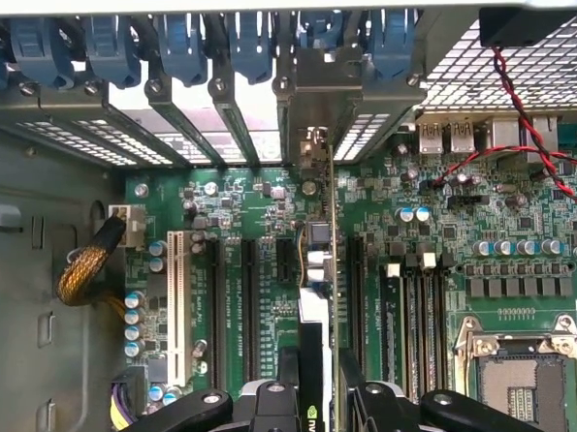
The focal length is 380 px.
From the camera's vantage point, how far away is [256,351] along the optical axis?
0.223m

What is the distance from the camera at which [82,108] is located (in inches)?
4.79

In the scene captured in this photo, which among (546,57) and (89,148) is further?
(89,148)

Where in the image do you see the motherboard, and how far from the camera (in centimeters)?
(220, 198), 22.8 centimeters

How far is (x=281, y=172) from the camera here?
0.229 metres

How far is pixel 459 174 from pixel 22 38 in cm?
20.7

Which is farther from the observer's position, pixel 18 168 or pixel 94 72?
pixel 18 168

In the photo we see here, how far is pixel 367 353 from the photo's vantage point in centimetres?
22.2

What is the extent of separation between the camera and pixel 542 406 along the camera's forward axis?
0.716ft

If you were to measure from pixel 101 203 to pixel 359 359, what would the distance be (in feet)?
0.567

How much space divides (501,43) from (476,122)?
0.119m

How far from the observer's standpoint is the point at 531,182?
228mm

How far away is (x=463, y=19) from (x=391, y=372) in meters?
0.186

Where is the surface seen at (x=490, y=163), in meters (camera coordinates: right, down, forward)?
(0.121, -0.032, 0.228)

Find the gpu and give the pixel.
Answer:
(314,347)

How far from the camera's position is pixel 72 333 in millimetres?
183

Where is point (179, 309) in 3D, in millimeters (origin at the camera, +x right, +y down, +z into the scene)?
(-61, 53, 215)

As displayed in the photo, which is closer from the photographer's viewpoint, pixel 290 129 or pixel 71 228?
pixel 290 129

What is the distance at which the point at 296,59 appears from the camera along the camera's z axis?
11.7 cm
